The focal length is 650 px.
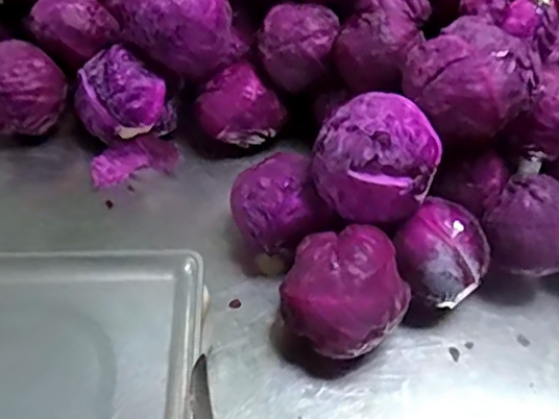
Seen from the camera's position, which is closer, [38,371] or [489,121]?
[38,371]

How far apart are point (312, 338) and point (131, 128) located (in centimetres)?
33.8

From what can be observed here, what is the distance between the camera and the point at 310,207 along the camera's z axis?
24.18 inches

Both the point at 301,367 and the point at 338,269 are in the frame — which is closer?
the point at 338,269

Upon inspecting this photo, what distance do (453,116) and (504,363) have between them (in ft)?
0.777

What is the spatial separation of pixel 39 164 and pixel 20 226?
3.95 inches

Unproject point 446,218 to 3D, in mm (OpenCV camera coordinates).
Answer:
(154, 8, 593)

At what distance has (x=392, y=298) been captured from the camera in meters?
0.559

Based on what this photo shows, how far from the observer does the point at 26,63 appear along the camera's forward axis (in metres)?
0.747

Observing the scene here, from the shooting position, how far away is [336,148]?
55.5cm

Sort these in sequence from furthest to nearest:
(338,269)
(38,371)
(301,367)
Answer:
1. (301,367)
2. (338,269)
3. (38,371)

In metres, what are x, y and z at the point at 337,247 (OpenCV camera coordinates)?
(0.050, 0.033, 0.559)

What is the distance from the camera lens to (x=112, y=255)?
1.769ft

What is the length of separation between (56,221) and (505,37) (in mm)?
509

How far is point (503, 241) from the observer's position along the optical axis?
609mm

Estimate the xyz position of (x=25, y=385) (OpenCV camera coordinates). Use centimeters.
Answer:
(-18.0, 12.4, 47.0)

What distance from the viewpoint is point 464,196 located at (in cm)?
65.7

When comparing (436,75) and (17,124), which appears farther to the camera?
(17,124)

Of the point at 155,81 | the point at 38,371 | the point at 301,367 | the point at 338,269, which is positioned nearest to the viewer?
the point at 38,371

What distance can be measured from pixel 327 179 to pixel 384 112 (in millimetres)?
78

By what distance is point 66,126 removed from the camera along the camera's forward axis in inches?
33.78

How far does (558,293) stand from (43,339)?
0.501 metres

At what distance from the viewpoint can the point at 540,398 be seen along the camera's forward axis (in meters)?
0.580
